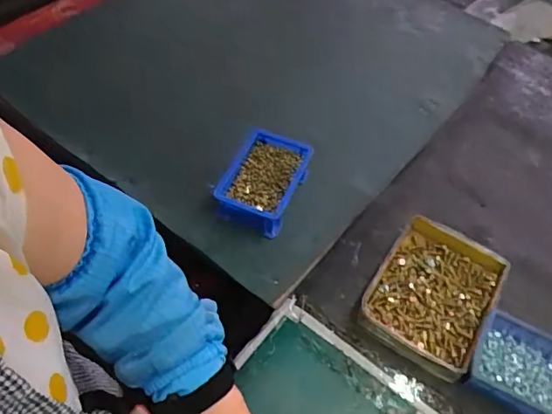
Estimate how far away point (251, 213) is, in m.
0.695
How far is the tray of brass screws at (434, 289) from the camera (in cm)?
64.2
